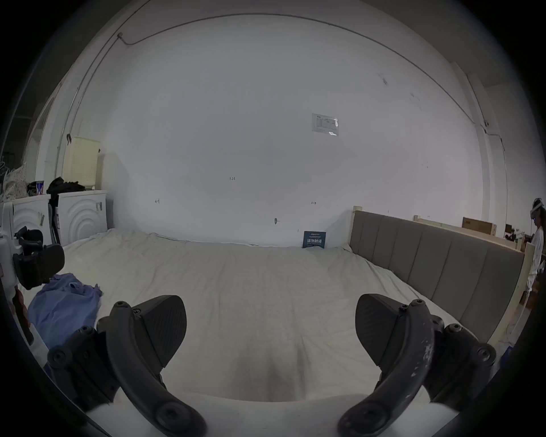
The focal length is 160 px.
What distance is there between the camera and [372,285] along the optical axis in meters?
0.574

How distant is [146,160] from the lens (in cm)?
105.0

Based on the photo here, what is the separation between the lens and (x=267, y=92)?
1.035 m

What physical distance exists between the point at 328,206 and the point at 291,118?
743mm

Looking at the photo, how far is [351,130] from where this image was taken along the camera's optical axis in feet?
3.675

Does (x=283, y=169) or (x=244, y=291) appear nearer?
(x=244, y=291)

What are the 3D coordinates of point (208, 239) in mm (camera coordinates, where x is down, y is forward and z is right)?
(161, 1171, -501)

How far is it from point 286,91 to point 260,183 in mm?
812

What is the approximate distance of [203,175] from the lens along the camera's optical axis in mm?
1108

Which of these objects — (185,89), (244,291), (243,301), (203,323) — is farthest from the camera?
(185,89)

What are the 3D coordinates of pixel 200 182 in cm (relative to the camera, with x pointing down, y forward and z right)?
(-27.5, 111.3, -54.9)

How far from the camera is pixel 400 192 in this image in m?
1.218

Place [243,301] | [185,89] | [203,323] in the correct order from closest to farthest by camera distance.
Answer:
[203,323] → [243,301] → [185,89]

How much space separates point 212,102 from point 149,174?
792mm

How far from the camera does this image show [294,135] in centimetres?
110.6

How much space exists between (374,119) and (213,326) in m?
1.789

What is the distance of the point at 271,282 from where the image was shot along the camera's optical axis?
2.059 feet

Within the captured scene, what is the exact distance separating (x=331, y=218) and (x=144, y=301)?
1.242 metres

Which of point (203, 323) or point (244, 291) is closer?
point (203, 323)

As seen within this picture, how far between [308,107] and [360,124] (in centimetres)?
47.7

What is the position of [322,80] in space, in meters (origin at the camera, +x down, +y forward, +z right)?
(-1.222, 1.033, 0.432)

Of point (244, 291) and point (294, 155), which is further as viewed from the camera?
point (294, 155)

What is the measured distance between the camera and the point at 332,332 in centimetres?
35.7
